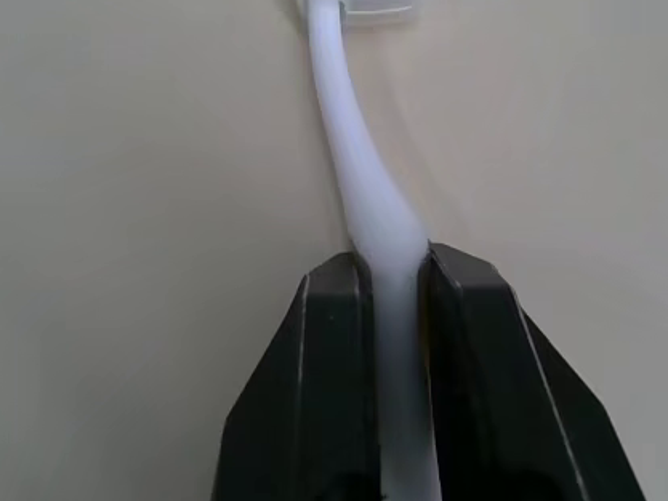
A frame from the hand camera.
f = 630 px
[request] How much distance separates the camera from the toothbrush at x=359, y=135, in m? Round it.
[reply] 0.10 m
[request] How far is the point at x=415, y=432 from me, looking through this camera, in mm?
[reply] 85 mm
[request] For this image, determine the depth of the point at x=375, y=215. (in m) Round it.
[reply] 0.09 m
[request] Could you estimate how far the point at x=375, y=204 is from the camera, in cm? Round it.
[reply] 9 cm
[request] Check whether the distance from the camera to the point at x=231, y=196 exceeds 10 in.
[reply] no
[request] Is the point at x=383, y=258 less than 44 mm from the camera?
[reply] no
